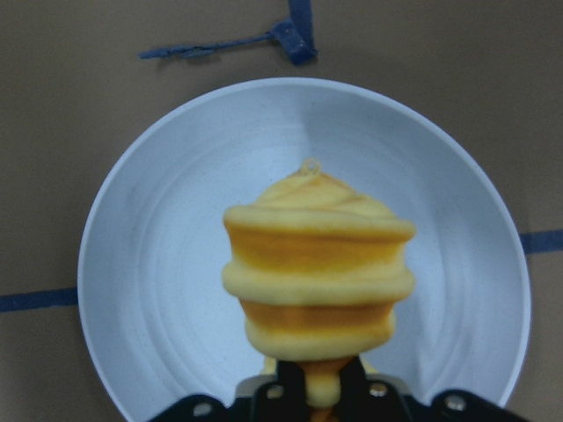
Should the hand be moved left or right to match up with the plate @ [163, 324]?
left
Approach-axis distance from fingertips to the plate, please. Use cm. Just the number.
5.4
